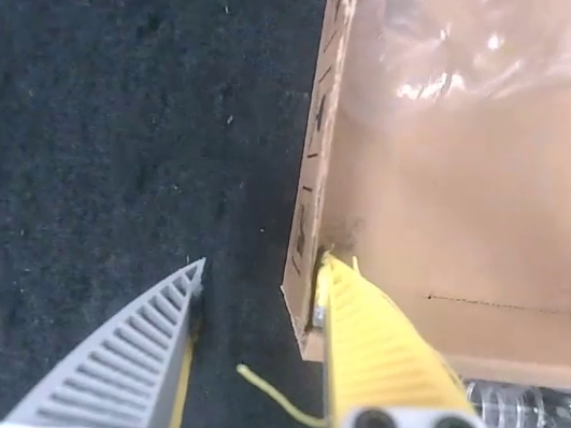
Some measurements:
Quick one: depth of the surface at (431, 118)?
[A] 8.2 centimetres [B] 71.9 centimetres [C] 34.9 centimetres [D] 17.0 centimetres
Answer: D
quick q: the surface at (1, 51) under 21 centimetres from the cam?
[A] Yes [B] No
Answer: A
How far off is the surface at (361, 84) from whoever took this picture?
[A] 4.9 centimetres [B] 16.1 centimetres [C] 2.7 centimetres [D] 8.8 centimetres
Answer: B
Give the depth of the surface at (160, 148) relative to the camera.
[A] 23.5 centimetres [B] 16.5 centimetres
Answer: B
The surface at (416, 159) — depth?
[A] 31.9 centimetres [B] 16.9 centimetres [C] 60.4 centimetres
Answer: B
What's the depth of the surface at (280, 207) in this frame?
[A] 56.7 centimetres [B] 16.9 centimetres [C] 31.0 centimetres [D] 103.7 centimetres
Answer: B
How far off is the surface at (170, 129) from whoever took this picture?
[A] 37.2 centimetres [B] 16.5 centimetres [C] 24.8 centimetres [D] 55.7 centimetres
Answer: B
